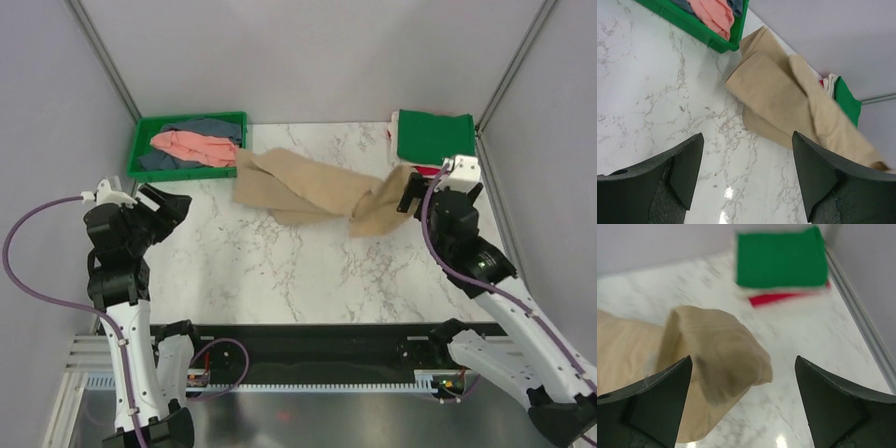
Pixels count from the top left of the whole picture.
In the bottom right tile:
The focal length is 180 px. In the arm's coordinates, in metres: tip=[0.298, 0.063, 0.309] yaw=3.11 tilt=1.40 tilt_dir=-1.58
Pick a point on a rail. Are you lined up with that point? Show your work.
Rail: pixel (863, 331)
Going straight down, the gripper lands at: (758, 412)
Error right in the image ≈ 0.273 m
Error up in the image ≈ 0.183 m
Image right, in the arm's axes = (cos(yaw), sin(yaw)) = (cos(3.11), sin(3.11)) = (-1.000, 0.032)
Image up, in the arm's axes = (-sin(yaw), cos(yaw)) = (-0.032, -1.000)
Move = error right × image right + error up × image up = 0.273 × (-1.000, 0.032) + 0.183 × (-0.032, -1.000) = (-0.279, -0.174) m
Goal = tip + move = (0.298, 0.063) + (-0.279, -0.174) = (0.019, -0.111) m
Length of the move = √((-0.279)² + (-0.174)²) = 0.329 m
Lined up (within 0.02 m)? 0.329 ≥ 0.02, so no
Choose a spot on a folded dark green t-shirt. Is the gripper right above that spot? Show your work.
Folded dark green t-shirt: pixel (781, 259)
Going straight down, the gripper lands at: (758, 412)
Error right in the image ≈ 0.080 m
Error up in the image ≈ 0.352 m
Image right, in the arm's axes = (cos(yaw), sin(yaw)) = (cos(3.11), sin(3.11)) = (-1.000, 0.032)
Image up, in the arm's axes = (-sin(yaw), cos(yaw)) = (-0.032, -1.000)
Move = error right × image right + error up × image up = 0.080 × (-1.000, 0.032) + 0.352 × (-0.032, -1.000) = (-0.091, -0.349) m
Goal = tip + move = (0.298, 0.063) + (-0.091, -0.349) = (0.207, -0.286) m
Length of the move = √((-0.091)² + (-0.349)²) = 0.361 m
Lined up (within 0.02 m)? 0.361 ≥ 0.02, so no
